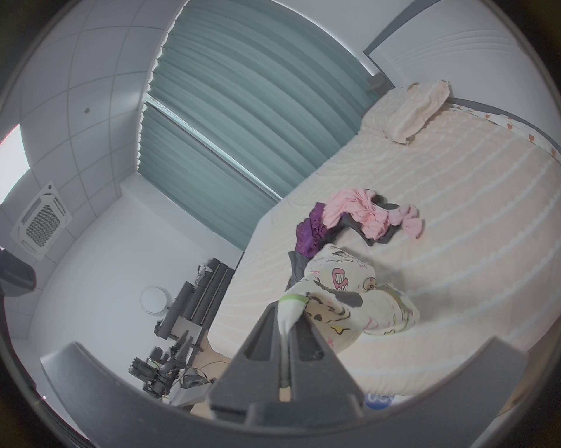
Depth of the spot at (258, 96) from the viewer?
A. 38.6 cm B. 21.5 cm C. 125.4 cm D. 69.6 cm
C.
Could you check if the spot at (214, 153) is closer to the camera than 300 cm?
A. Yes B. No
A.
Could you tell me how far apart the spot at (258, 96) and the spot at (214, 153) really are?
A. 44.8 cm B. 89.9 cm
B.
